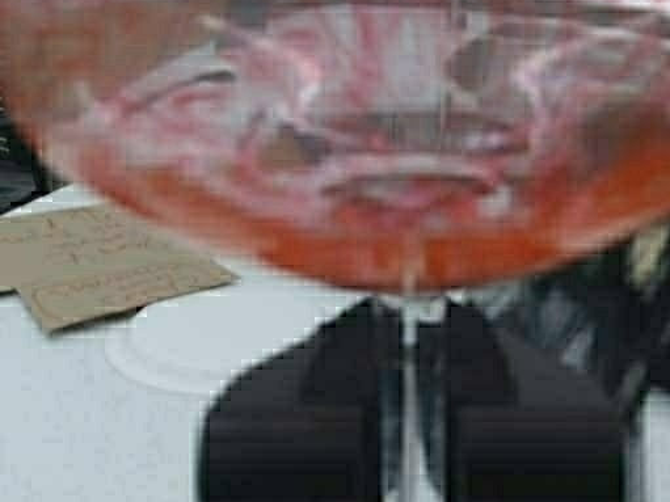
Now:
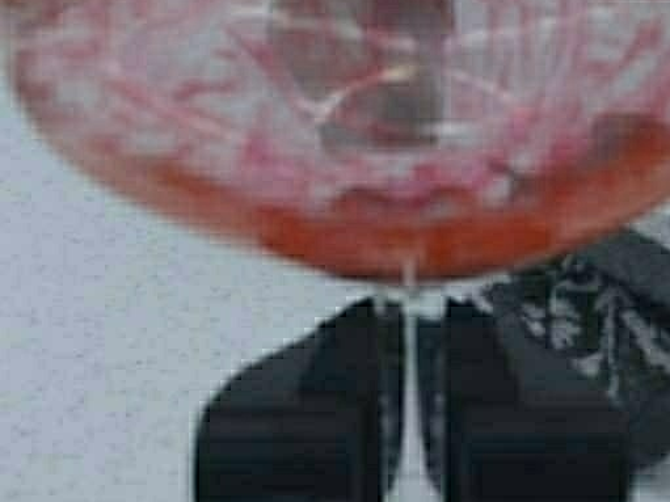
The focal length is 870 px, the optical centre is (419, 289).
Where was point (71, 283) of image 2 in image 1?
out of view
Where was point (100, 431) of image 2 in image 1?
out of view
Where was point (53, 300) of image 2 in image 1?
out of view
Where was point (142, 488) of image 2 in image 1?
out of view
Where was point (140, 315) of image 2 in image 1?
out of view
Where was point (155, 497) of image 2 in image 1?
out of view
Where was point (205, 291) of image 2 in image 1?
out of view
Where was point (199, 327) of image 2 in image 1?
out of view
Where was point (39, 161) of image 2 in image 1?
out of view
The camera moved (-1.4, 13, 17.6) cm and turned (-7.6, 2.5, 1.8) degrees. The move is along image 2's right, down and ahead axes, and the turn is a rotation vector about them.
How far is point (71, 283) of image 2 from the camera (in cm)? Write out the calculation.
In image 1: out of view, so can't triangulate
Estimated depth: about 30.8 cm
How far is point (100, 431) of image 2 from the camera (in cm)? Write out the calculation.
In image 1: out of view, so can't triangulate
Estimated depth: about 24.1 cm
